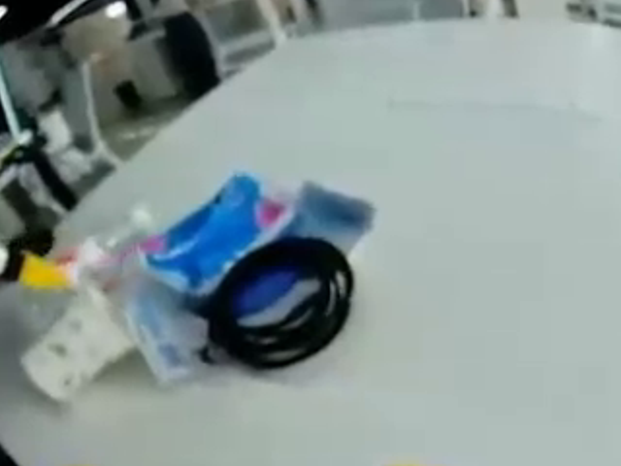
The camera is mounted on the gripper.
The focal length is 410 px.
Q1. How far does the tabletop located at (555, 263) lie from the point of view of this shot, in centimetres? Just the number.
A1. 26.8

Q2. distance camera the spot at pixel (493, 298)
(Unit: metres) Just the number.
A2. 0.260

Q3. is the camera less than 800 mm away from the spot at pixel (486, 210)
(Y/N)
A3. Y

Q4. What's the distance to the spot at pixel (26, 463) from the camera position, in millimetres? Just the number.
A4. 225

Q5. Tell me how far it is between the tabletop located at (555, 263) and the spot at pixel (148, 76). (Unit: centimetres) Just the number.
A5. 426.1

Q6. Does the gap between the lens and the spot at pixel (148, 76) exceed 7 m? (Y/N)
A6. N

